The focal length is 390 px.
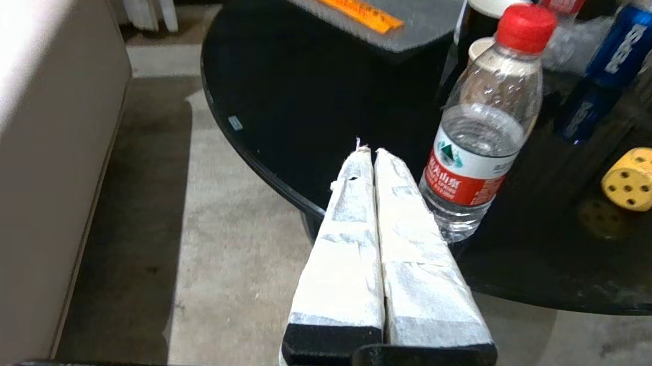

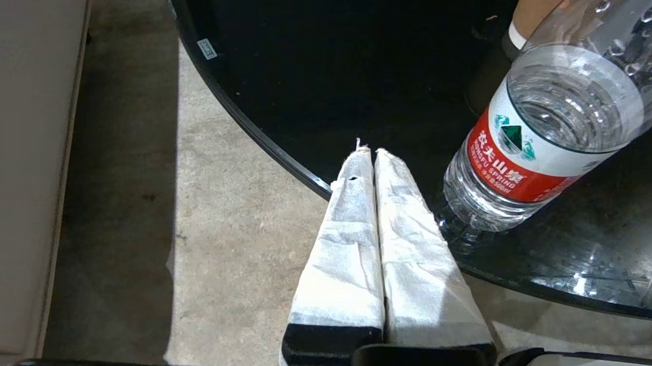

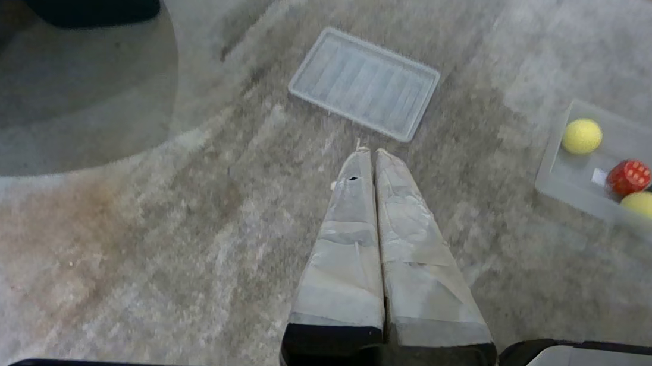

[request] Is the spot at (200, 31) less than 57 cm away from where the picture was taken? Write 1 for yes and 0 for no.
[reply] 0
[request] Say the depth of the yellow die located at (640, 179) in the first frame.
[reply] The camera is 38.0 cm from the yellow die located at (640, 179) in the first frame.
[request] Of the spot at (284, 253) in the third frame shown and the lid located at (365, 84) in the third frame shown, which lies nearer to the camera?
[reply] That's the spot at (284, 253) in the third frame shown.
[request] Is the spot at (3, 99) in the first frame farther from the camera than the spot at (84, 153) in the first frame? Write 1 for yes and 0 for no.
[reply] 0
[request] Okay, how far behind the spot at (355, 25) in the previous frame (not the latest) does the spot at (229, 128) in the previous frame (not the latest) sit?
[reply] 45.2 cm, approximately.
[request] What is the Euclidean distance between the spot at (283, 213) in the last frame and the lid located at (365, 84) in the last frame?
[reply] Close to 32.0 cm.
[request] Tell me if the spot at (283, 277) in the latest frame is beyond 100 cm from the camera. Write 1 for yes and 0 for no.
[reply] 0
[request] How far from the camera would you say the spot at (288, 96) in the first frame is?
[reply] About 52.0 cm.
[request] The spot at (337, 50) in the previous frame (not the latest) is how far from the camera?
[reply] Looks like 35.5 cm.
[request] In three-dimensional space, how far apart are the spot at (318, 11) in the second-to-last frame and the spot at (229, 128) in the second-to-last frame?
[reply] Around 49.0 cm, point to point.
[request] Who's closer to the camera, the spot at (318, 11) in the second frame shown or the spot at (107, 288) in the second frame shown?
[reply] The spot at (318, 11) in the second frame shown, by the look of it.
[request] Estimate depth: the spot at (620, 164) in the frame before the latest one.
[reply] Maybe 30.5 cm.
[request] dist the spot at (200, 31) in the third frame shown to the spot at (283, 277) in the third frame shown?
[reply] 56.1 cm or so.
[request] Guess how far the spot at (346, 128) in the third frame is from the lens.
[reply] 75.8 cm.
